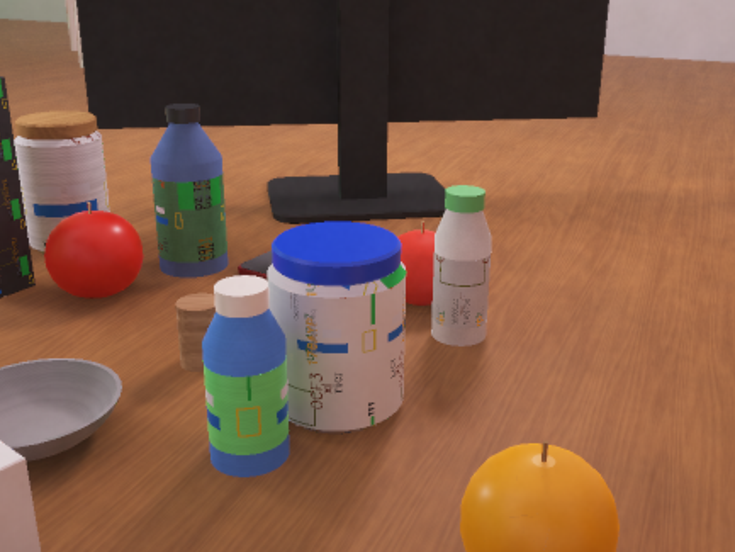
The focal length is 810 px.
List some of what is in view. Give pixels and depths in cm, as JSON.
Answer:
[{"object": "cylinder", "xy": [194, 328], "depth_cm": 57.8}, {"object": "jar", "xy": [58, 168], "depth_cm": 77.2}]

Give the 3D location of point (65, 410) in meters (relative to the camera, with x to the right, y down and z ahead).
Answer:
(-0.195, 0.087, 0.537)

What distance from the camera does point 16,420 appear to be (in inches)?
20.69

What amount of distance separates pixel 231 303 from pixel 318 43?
0.547 metres

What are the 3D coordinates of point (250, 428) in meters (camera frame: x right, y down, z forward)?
(-0.066, 0.086, 0.464)

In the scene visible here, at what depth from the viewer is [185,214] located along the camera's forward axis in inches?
28.95

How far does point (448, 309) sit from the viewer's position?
2.034 ft

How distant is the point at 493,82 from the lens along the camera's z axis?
37.98 inches

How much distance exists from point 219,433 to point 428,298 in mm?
257

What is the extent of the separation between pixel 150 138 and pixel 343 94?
0.507 m

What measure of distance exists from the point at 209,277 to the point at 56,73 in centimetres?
141.7

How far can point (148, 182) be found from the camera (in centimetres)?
106.1

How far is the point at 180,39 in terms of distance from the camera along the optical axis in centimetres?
88.8

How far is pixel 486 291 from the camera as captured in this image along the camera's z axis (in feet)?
2.041

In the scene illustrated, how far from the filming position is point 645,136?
135.5cm
